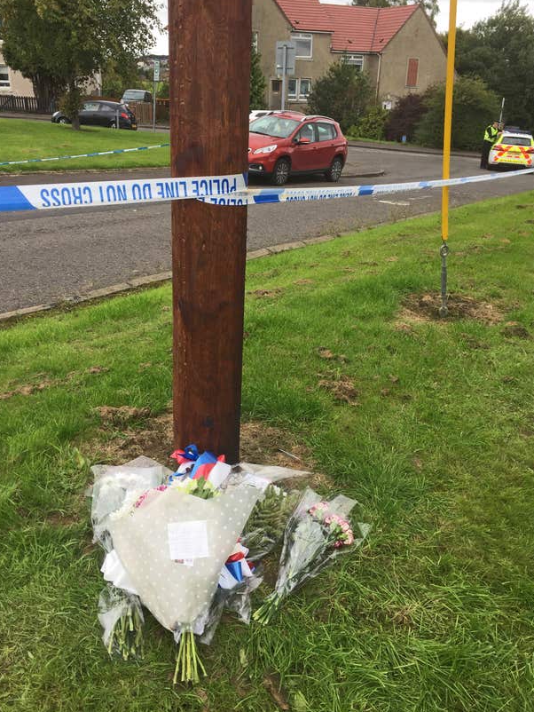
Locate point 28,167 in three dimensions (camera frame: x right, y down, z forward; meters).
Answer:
(-5.11, -4.05, 13.26)

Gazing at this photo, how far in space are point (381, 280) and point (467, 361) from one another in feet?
5.71

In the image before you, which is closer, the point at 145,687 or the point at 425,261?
the point at 145,687

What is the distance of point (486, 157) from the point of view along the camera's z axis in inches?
942

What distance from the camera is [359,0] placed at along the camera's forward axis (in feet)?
258

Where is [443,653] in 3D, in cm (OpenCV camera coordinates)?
(57, 97, 202)

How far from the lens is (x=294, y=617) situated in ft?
7.05

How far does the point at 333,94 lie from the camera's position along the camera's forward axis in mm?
37481

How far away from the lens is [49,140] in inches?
738

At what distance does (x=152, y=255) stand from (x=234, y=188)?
529cm

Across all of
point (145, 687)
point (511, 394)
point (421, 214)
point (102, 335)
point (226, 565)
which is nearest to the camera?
point (145, 687)

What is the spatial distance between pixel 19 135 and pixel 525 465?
20.4m

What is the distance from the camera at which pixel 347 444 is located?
3.12 metres

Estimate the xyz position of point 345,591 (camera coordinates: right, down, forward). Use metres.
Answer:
(0.29, 0.86, 2.25)

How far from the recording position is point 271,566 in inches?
93.0

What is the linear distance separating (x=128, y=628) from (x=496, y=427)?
223 cm

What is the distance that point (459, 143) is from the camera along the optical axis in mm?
36056

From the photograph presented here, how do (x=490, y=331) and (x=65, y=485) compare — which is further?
(x=490, y=331)

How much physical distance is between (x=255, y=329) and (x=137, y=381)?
1136 millimetres

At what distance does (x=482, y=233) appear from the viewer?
27.8 feet

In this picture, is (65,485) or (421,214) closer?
(65,485)

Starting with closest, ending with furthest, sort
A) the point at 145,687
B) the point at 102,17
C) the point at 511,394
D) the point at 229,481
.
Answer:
1. the point at 145,687
2. the point at 229,481
3. the point at 511,394
4. the point at 102,17

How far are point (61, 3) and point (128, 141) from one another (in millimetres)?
4557
